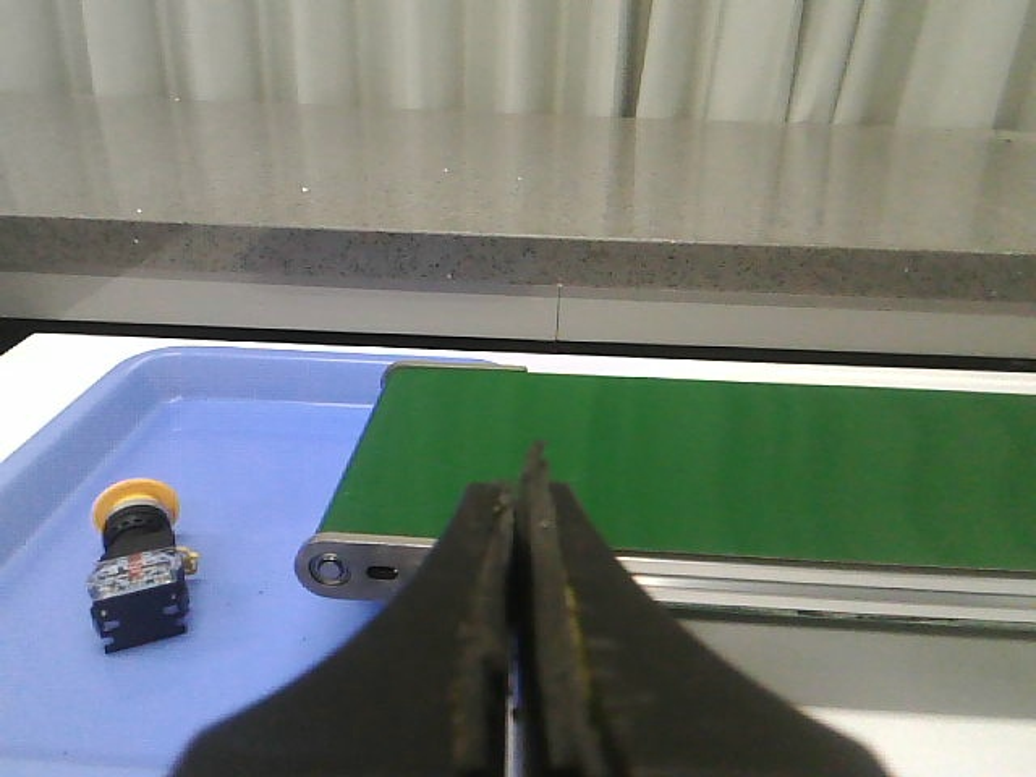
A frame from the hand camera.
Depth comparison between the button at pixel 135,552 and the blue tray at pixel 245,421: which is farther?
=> the blue tray
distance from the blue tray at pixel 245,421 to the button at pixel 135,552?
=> 16.9cm
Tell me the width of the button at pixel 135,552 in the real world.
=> 4.5cm
